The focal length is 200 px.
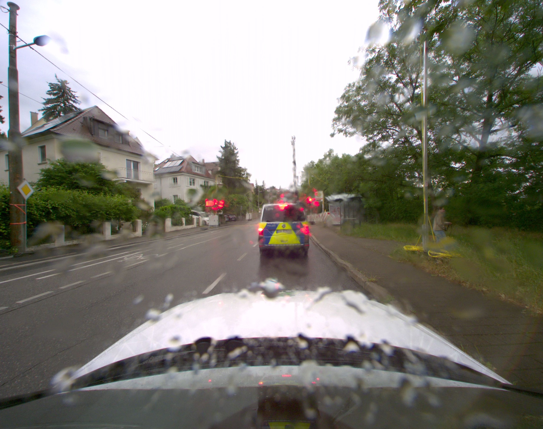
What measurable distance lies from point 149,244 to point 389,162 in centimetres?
1387

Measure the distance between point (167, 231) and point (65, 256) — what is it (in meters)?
10.2

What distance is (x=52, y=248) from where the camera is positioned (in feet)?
29.7

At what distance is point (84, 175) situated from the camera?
44.5 feet

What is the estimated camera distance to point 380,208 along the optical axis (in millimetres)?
17940

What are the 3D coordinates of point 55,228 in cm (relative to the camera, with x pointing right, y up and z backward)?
(-996, -70, -922)

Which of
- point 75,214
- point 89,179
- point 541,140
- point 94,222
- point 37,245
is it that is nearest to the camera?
point 541,140

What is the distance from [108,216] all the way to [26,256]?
4.99 m

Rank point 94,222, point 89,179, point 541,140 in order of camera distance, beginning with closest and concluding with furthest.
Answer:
point 541,140 < point 94,222 < point 89,179

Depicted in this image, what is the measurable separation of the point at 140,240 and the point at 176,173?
83.1 ft

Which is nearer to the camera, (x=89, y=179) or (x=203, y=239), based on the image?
(x=203, y=239)

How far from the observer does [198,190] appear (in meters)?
37.9

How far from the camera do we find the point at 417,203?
1437cm

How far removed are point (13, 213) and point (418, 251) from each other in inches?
547

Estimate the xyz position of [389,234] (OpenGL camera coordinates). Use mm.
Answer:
(6049, -1129, -10798)

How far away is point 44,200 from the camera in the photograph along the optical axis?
897 cm

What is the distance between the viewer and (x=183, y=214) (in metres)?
20.7

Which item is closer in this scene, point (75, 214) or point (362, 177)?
point (75, 214)

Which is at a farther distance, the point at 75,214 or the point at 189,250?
the point at 75,214

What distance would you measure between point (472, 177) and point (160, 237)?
18907mm

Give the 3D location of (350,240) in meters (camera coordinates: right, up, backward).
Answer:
(3.84, -1.37, -10.44)

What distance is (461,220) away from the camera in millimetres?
10699

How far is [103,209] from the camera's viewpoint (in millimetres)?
11517
